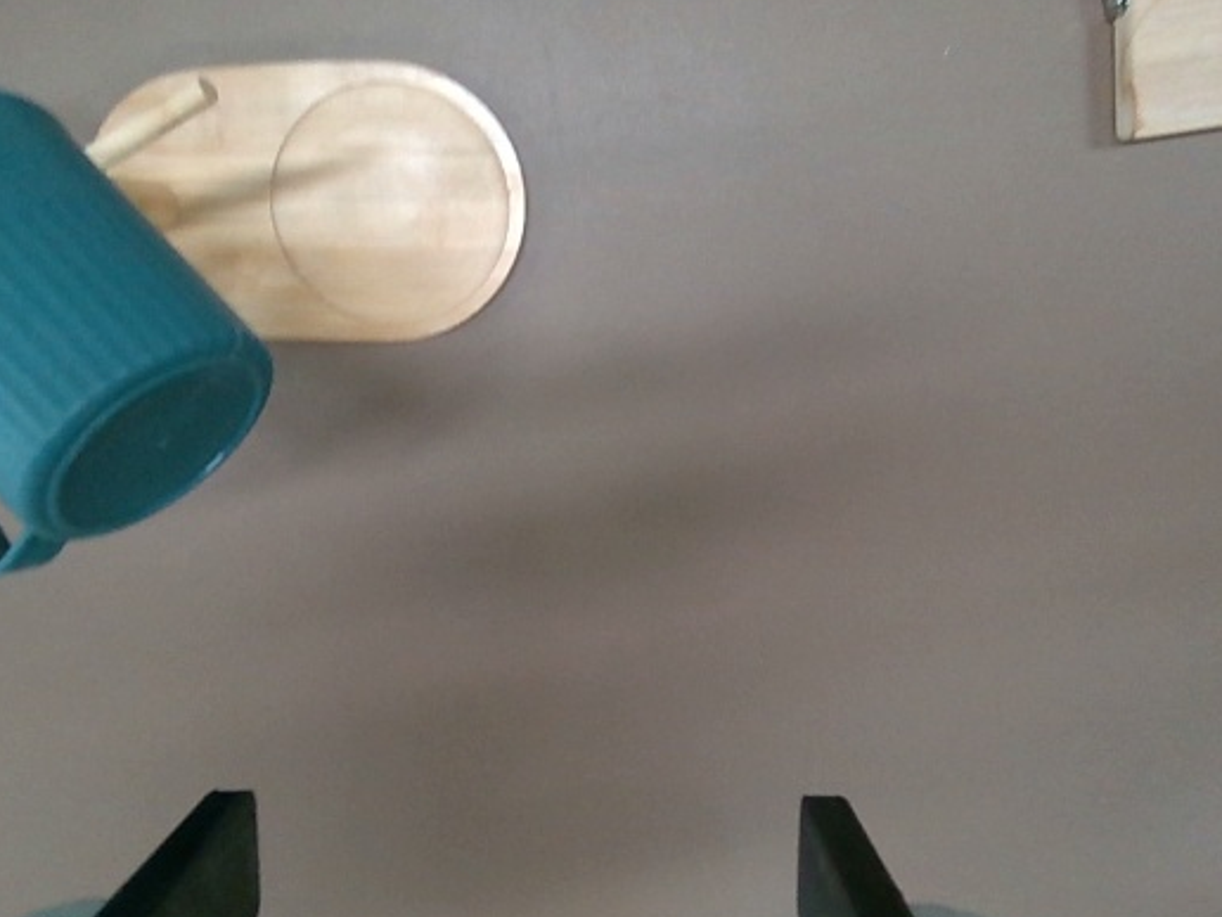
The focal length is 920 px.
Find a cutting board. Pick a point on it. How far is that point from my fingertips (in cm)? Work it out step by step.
Where the fingertips would meet: at (532, 812), depth ≈ 16.4 cm
Cutting board: at (342, 195), depth ≈ 45.4 cm
Forward = object depth - fingertip depth = 45.4 - 16.4 = 29.0 cm
Right of the fingertips ≈ -11.3 cm
Down from the fingertips ≈ -19.6 cm
Straight-line distance = √(forward² + right² + down²) = √(29.0² + (-11.3)² + (-19.6)²) = 36.8 cm
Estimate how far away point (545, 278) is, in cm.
47.2
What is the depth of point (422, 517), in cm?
49.8
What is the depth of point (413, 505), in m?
0.495
